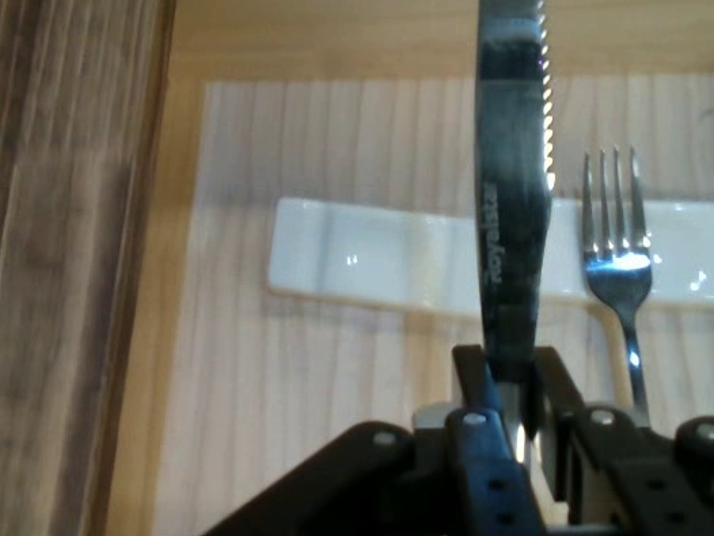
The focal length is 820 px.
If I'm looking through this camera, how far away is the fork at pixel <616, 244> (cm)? 35.1cm.
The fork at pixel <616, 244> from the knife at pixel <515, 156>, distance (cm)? 21.0cm.
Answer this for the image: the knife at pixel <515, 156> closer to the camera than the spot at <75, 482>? Yes.
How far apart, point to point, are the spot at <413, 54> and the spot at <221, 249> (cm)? 13.4cm.
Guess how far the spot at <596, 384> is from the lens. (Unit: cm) 36.3cm.
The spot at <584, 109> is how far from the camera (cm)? 39.1cm.
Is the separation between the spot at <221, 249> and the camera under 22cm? No.
